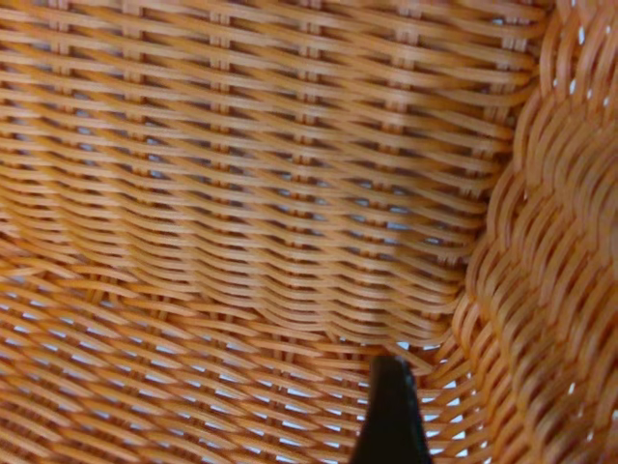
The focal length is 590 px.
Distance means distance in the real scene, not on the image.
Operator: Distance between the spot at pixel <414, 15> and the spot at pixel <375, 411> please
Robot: Roughly 4.0 in
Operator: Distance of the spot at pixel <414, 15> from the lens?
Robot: Roughly 6.0 in
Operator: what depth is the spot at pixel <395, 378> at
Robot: Roughly 4.4 in
